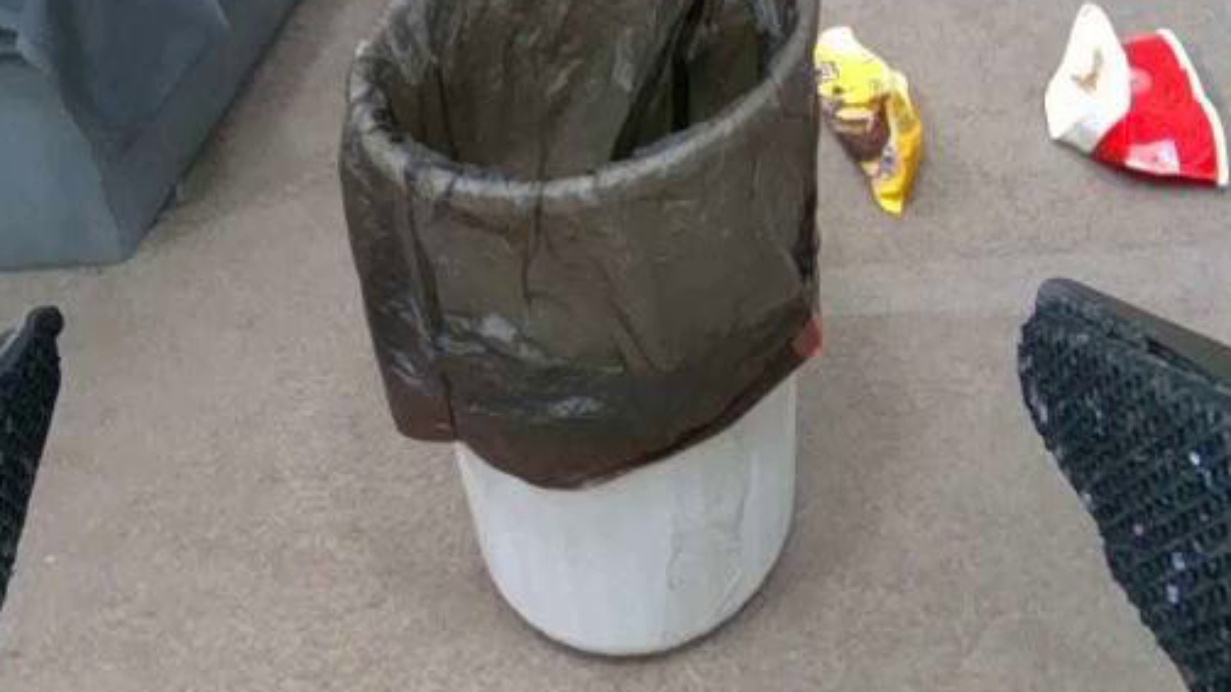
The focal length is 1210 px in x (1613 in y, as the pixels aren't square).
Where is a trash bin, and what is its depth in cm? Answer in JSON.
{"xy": [600, 270], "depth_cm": 55.2}
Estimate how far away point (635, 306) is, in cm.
56.0
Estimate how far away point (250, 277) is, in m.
1.06
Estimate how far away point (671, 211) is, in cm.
54.3
